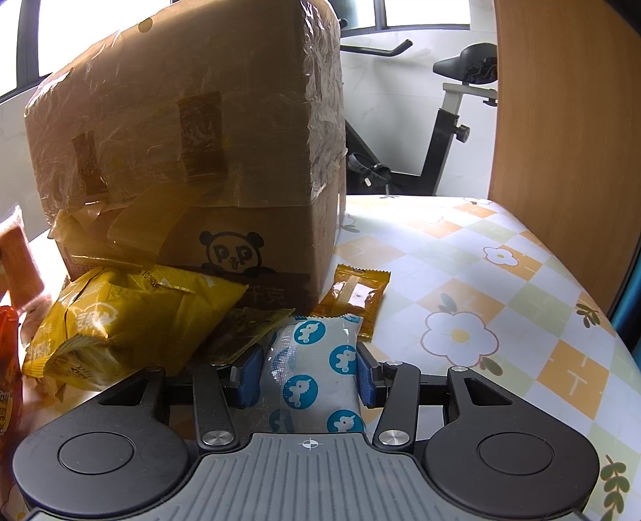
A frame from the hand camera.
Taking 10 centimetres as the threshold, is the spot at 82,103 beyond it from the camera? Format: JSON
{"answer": true}
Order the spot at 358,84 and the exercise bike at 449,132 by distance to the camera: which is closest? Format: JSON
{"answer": "exercise bike at 449,132"}
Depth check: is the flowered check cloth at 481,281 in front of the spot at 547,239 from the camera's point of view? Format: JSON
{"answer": true}
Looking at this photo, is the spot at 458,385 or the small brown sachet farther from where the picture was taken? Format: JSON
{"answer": "small brown sachet"}
